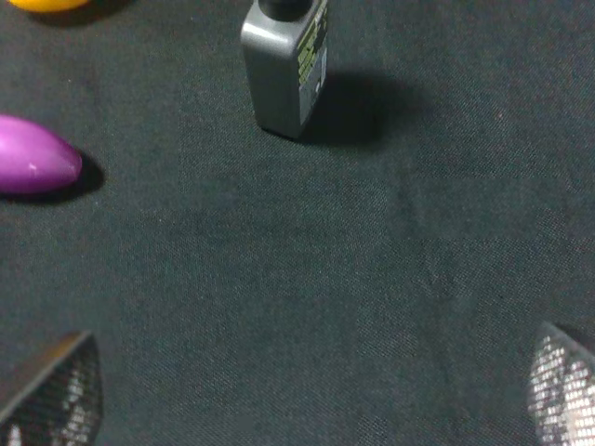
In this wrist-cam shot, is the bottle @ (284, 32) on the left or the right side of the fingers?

Left!

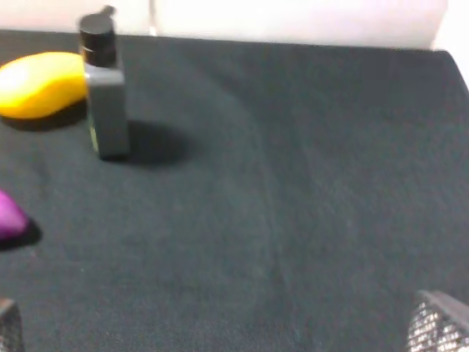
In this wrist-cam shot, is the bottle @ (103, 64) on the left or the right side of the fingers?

Left!

